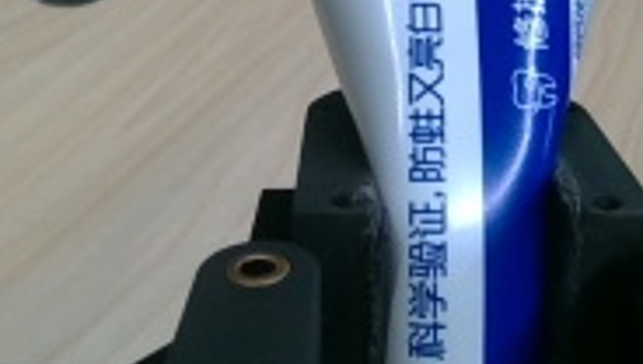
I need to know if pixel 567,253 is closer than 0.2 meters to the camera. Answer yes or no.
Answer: yes
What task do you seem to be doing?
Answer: Gripping a tube of toothpaste.
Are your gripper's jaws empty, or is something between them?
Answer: Something is between them: a blue-and-white tube.
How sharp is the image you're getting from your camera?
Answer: The image is rather soft and low in resolution, though the larger printed characters can still be read.
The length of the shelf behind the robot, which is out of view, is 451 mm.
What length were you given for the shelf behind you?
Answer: 451 mm.
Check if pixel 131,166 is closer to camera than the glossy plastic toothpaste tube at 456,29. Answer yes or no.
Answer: no
